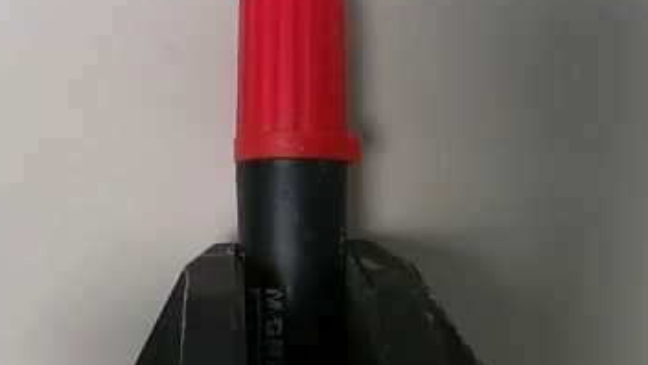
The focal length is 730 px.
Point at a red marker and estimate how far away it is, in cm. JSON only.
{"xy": [289, 155], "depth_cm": 11.1}
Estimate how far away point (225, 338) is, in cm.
9.3
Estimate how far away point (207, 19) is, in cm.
12.3
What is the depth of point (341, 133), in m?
0.11
